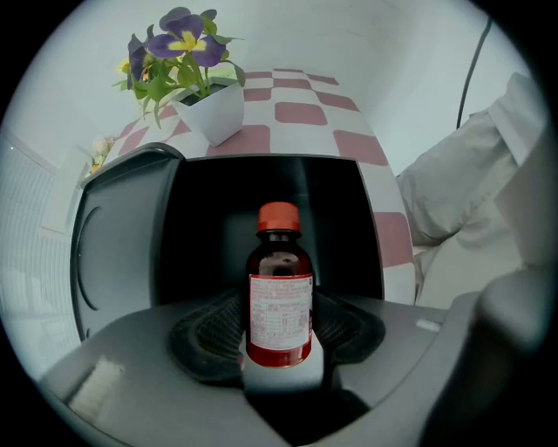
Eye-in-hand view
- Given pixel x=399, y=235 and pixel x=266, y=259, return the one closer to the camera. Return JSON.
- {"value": "pixel x=266, y=259"}
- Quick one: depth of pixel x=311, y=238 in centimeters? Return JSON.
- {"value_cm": 13.0}
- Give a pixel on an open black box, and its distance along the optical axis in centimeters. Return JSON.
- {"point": [214, 227], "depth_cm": 13.0}
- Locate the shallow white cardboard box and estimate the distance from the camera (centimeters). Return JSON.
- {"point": null, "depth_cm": null}
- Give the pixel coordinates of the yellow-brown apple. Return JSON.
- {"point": null}
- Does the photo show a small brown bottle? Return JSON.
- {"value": true}
